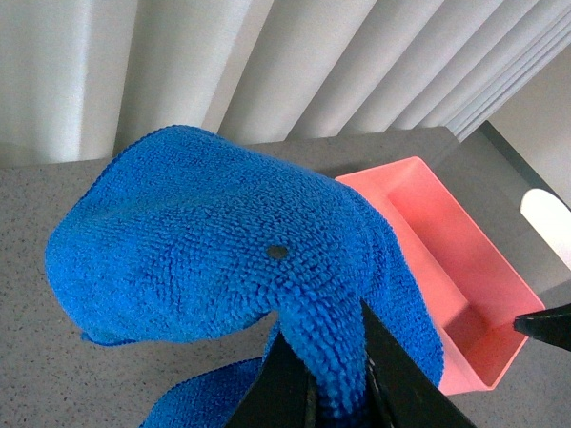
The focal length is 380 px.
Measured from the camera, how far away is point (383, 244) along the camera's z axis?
12.0 cm

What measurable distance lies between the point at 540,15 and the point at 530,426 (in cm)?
78.3

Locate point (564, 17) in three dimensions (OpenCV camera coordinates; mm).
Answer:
(617, -434, 836)

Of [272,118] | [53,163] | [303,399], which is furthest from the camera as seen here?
[272,118]

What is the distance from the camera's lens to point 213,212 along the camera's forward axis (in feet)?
0.297

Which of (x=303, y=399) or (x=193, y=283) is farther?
(x=193, y=283)

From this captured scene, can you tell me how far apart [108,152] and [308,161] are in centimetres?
34.0

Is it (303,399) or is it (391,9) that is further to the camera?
(391,9)

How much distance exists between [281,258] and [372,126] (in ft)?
2.689

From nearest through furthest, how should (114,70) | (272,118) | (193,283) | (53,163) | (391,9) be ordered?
1. (193,283)
2. (114,70)
3. (53,163)
4. (391,9)
5. (272,118)

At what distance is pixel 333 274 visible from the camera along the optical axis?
7.7 centimetres

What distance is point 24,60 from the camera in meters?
0.391

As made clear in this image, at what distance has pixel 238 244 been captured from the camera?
0.079m

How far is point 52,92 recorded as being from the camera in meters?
0.416

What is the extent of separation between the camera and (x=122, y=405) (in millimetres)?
352

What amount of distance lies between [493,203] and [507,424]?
56.5cm

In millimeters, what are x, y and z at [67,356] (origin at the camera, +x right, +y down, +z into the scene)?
(-207, 135, 358)

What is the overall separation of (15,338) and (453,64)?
0.882m

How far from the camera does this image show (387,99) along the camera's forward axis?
30.79 inches

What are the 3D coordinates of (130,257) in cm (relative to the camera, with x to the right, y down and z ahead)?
(-3.9, 1.1, 9.7)

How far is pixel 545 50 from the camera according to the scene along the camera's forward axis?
2.969ft

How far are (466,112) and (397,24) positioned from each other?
559 millimetres

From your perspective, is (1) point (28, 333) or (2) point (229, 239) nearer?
(2) point (229, 239)
